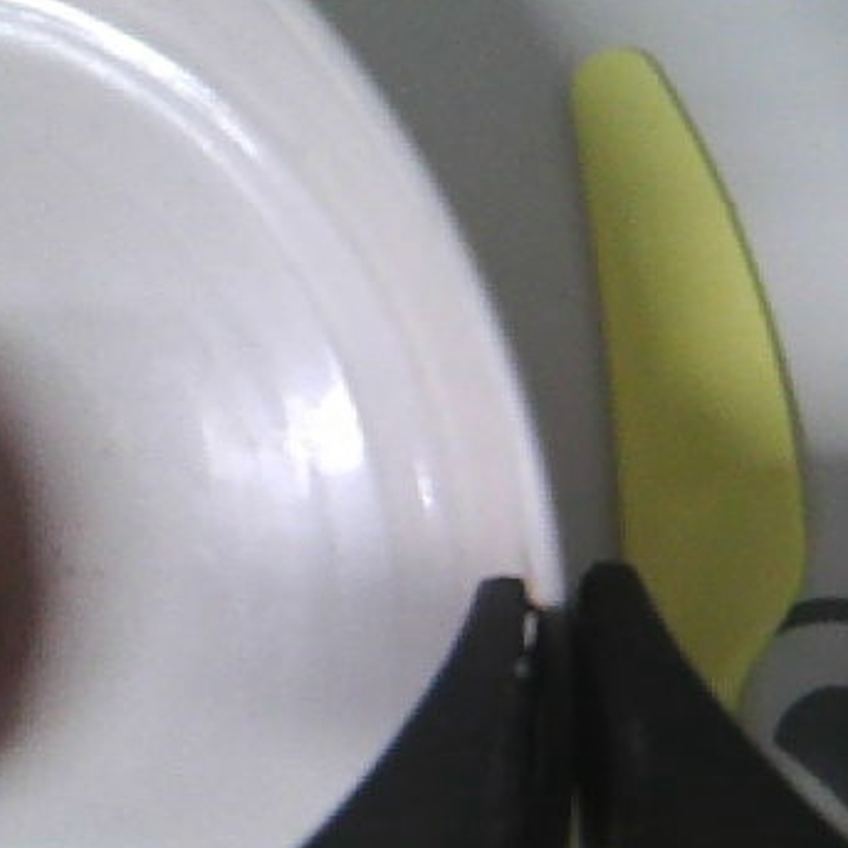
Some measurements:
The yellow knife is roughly 21 mm across.
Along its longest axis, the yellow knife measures 80 mm.
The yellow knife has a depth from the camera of 150 mm.
